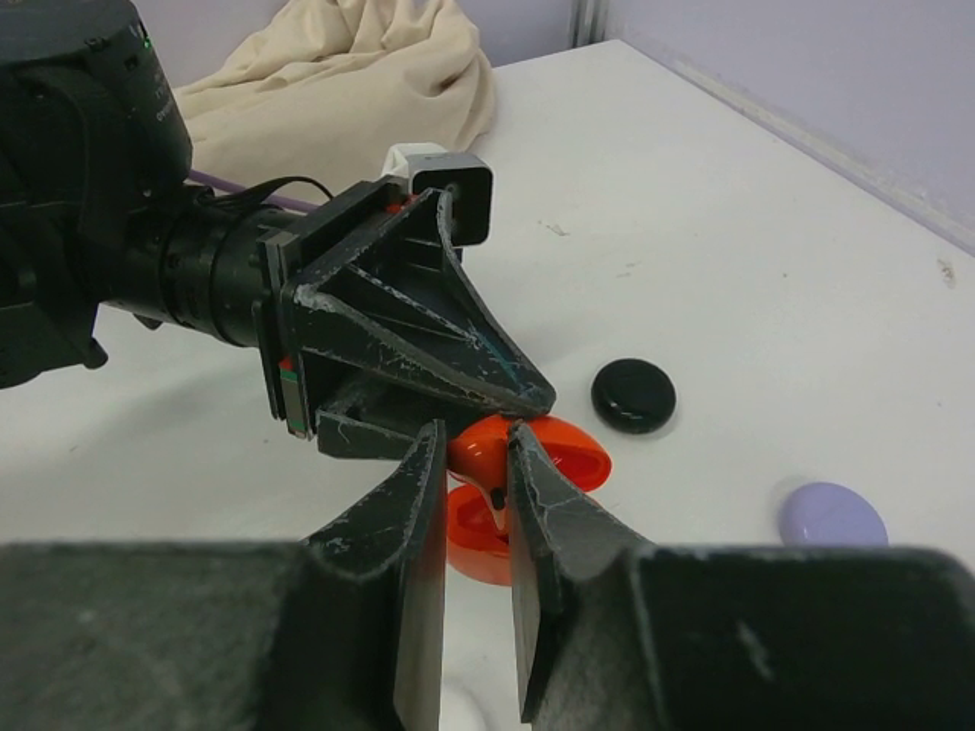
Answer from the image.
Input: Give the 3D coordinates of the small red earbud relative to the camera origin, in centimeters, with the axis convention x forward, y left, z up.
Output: 14.7, 0.1, -2.5
